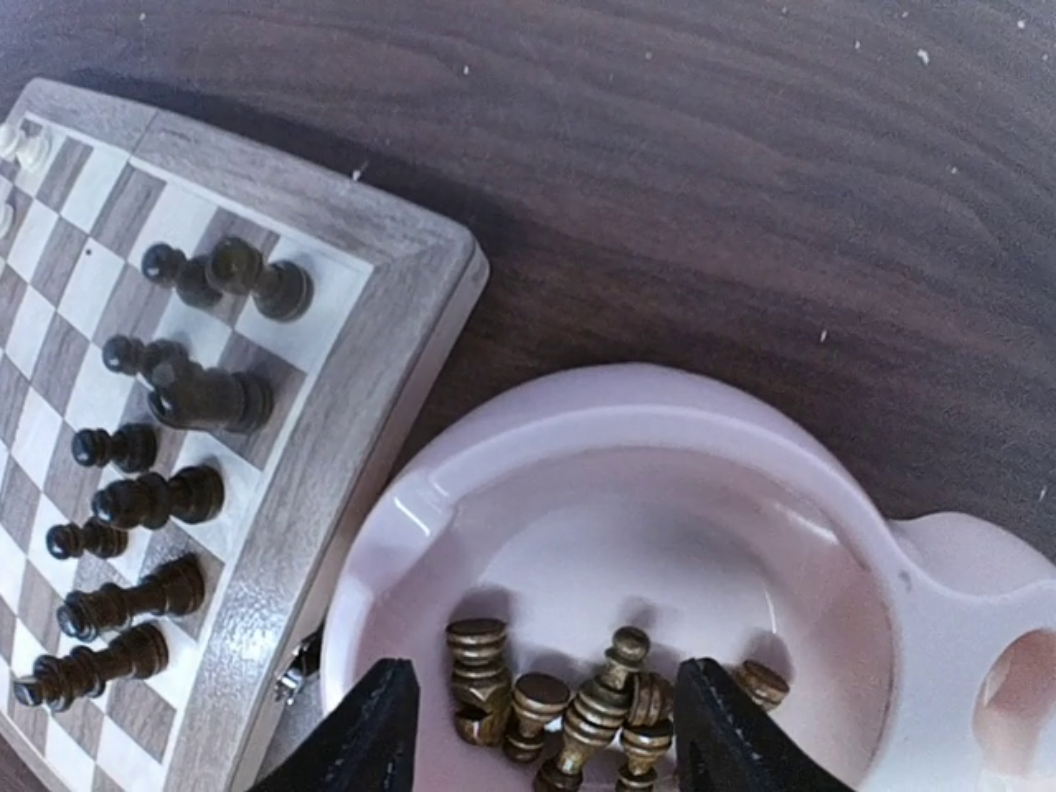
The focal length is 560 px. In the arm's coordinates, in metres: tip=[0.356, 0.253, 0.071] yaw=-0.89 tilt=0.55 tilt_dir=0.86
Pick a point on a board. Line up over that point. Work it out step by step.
Board: pixel (134, 177)
Spot straight below the gripper: (565, 612)
Error right in the image ~ -0.150 m
Error up in the image ~ 0.142 m
Image right, in the arm's axes = (cos(yaw), sin(yaw)) = (cos(-0.89), sin(-0.89)) = (0.629, -0.777)
Image up, in the arm's axes = (-sin(yaw), cos(yaw)) = (0.777, 0.629)
Move = error right * image right + error up * image up = -0.150 * (0.629, -0.777) + 0.142 * (0.777, 0.629) = (0.016, 0.206) m
Goal = tip + move = (0.356, 0.253) + (0.016, 0.206) = (0.372, 0.459) m
Length of the move = sqrt(0.016**2 + 0.206**2) = 0.207 m
Lined up already (within 0.02 m)? 0.207 >= 0.02, so no
